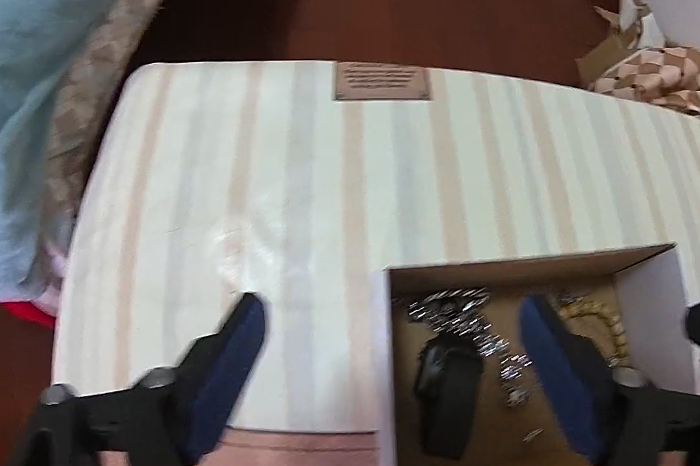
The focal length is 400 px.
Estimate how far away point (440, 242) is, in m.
0.254
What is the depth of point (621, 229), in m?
0.267
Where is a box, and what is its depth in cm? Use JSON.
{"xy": [655, 307], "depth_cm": 20.0}
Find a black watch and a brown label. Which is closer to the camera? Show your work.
Black watch: pixel (447, 388), depth ≈ 17.0 cm
Brown label: pixel (382, 80), depth ≈ 30.3 cm
Compare the depths: 17.0 < 30.3
Closer: black watch
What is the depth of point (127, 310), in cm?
21.6
